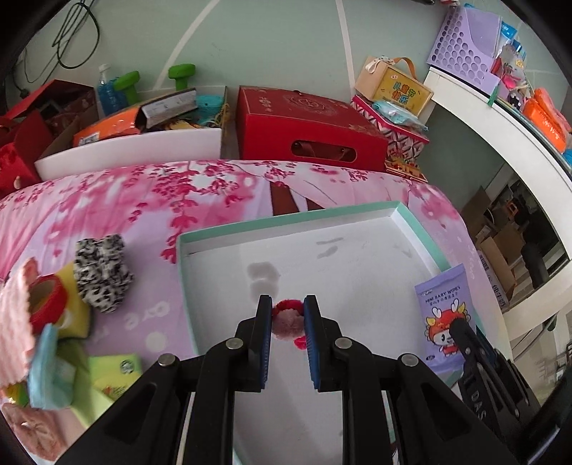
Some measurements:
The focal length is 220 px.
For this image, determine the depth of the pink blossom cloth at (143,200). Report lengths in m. around 0.228 meters
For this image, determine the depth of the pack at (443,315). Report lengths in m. around 0.161 meters
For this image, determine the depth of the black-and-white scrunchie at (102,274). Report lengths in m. around 0.131 meters
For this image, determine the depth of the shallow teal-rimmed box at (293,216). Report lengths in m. around 0.227 meters
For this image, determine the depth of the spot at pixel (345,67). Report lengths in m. around 0.466 meters
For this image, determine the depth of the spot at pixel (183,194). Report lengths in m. around 0.246 meters
